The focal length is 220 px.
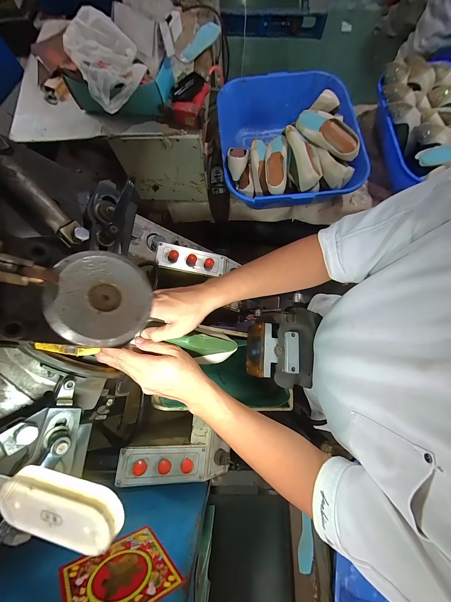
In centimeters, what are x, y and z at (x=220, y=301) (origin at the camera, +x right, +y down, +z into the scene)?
(-0.8, 0.0, 36.3)

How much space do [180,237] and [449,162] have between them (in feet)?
3.50

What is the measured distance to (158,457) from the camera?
58.9cm

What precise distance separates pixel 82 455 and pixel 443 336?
0.44m

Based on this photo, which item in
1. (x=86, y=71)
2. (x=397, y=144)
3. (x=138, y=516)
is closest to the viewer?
(x=138, y=516)

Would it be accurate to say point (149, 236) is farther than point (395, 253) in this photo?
Yes

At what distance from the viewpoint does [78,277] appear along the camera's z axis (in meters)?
0.10

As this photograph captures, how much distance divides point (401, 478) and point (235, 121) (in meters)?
1.22

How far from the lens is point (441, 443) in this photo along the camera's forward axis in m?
0.21

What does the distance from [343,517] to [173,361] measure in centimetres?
29.2

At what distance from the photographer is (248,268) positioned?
371 millimetres

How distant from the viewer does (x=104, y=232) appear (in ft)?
1.06

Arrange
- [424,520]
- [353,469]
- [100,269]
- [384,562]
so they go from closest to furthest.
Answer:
[100,269]
[424,520]
[384,562]
[353,469]

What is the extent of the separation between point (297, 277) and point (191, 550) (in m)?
0.55

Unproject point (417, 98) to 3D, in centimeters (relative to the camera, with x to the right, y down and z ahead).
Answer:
(72.0, -76.1, 82.5)

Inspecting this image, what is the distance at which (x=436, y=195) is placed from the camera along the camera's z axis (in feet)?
0.78

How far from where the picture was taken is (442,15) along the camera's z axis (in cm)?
148.2

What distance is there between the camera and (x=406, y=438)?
0.24 metres

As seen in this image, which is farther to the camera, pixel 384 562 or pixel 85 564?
pixel 85 564

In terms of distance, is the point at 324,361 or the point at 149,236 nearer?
the point at 324,361

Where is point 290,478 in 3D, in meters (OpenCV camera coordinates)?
(0.095, 0.256, 0.317)

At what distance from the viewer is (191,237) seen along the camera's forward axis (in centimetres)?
137.2

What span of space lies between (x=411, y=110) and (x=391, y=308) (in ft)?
3.33
